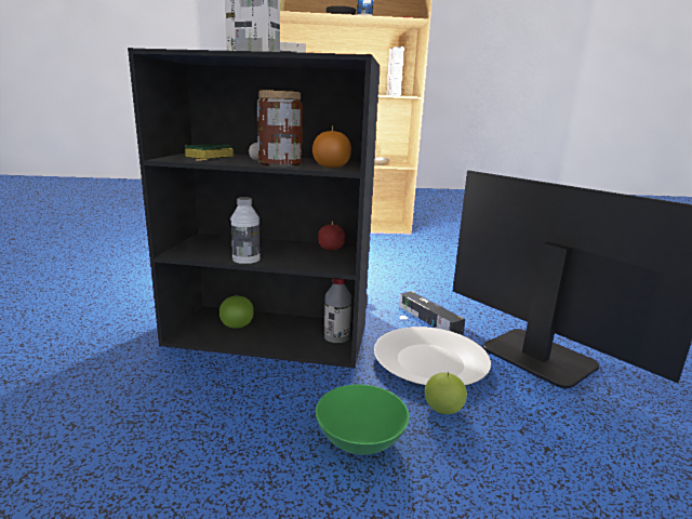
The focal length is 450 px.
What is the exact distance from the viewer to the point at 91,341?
105.6 cm

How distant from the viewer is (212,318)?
46.12 inches

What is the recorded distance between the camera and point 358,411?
826 millimetres

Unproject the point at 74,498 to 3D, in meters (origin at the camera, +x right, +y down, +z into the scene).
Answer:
(-0.387, 0.341, 0.639)

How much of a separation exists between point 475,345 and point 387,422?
14.29 inches

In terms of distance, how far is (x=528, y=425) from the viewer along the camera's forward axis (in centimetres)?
82.9

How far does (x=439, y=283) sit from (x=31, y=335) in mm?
1148

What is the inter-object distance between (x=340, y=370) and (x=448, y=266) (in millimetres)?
824

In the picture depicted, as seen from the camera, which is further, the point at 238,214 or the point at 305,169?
the point at 238,214

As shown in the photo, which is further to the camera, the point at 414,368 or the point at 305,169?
the point at 414,368

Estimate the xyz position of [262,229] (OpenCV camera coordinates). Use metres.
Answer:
(-0.214, -0.076, 1.146)

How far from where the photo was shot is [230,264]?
3.139 ft

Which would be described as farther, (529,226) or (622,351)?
(529,226)

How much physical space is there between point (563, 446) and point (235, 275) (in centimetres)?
84.1

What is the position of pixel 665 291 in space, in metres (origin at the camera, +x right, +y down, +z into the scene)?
(0.594, 0.059, 0.834)

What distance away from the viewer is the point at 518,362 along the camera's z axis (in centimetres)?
102.0

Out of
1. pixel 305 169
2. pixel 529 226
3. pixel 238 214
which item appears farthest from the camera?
pixel 529 226

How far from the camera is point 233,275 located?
119.8 cm

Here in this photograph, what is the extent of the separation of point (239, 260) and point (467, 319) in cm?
65.4

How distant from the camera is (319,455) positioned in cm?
73.7

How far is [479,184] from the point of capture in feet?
3.641

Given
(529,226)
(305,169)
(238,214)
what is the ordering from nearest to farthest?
(305,169)
(238,214)
(529,226)

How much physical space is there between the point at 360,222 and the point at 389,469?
0.444 meters
